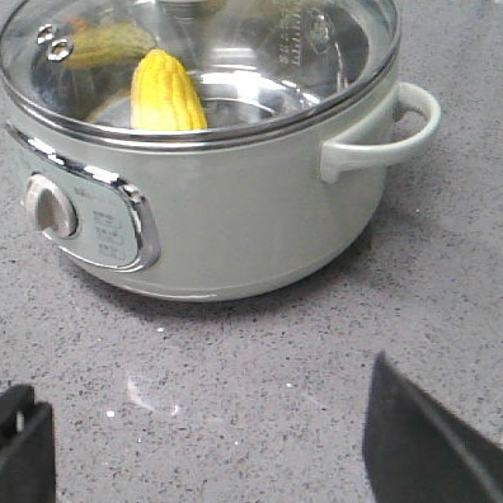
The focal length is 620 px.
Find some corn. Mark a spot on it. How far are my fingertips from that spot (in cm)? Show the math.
Where the fingertips would meet: pixel (208, 424), depth ≈ 11.7 cm
Corn: pixel (164, 95), depth ≈ 41.2 cm
Ahead = object depth − fingertip depth = 41.2 − 11.7 = 29.5 cm
Right of the fingertips ≈ -2.2 cm
Down from the fingertips ≈ -13.5 cm
Total distance = √(ahead² + right² + down²) = √(29.5² + (-2.2)² + (-13.5)²) = 32.5 cm
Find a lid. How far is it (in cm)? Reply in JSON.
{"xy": [122, 52], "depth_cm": 46.3}
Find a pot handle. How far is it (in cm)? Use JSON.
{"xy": [342, 156], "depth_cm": 31.3}
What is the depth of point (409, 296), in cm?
39.7
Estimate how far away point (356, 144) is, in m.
0.322
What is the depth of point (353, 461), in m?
0.326
